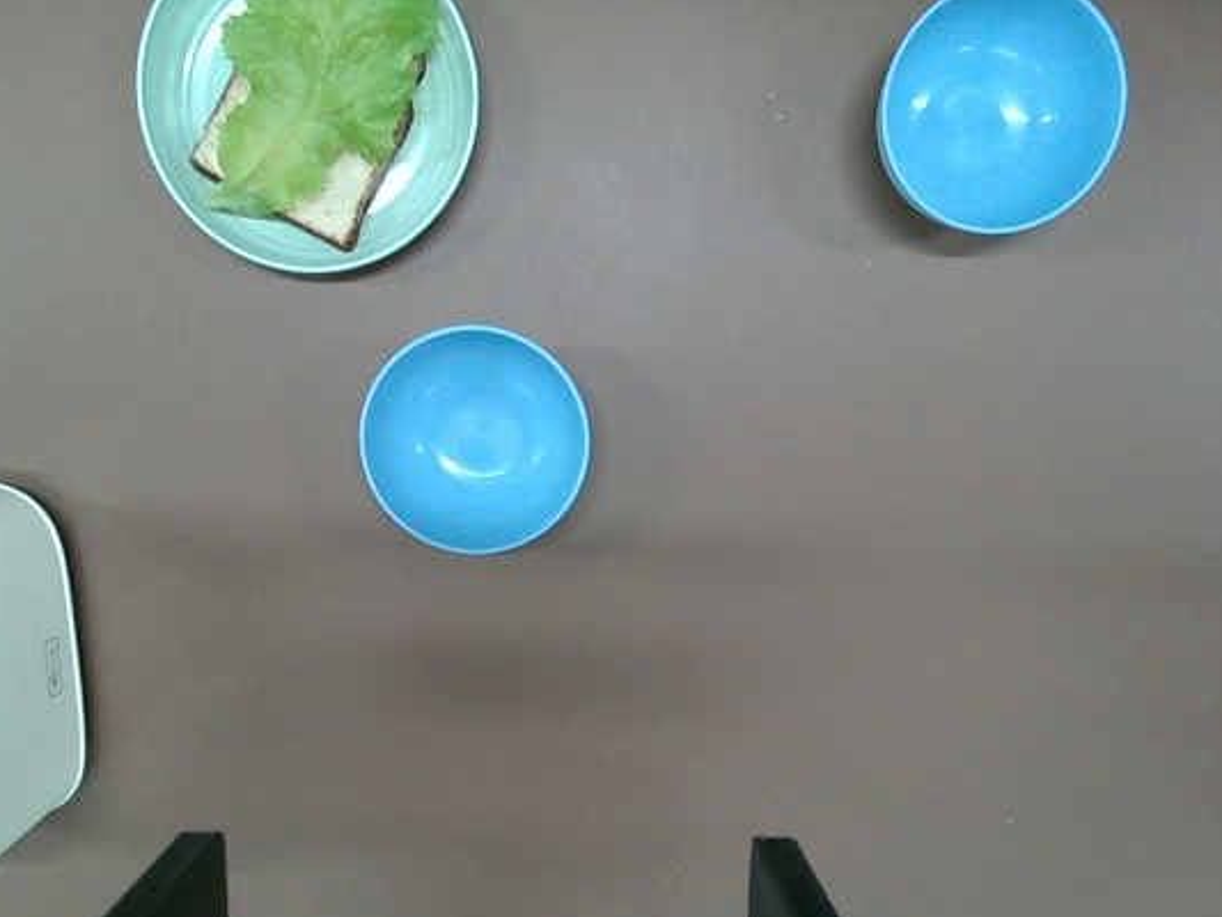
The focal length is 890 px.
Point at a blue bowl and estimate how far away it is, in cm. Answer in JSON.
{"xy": [1003, 111], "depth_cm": 52.4}
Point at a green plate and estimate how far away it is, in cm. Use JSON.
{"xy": [182, 58], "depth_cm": 52.3}
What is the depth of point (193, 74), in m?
0.526
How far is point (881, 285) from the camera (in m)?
0.551
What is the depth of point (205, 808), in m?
0.625
